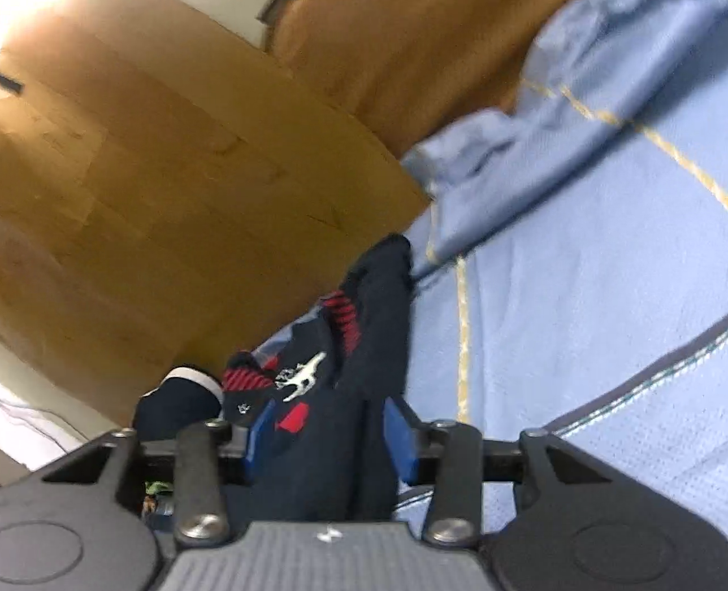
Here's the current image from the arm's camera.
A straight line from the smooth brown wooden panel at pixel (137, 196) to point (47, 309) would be 0.299 metres long.
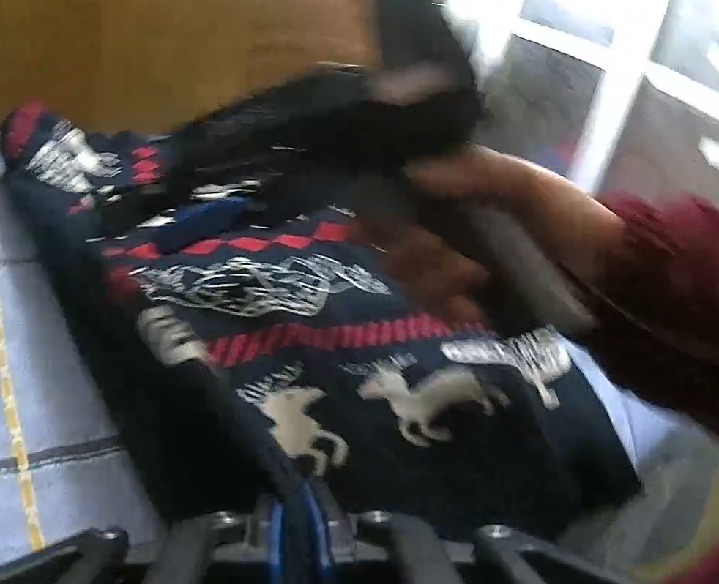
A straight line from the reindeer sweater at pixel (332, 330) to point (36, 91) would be 0.414 metres long.
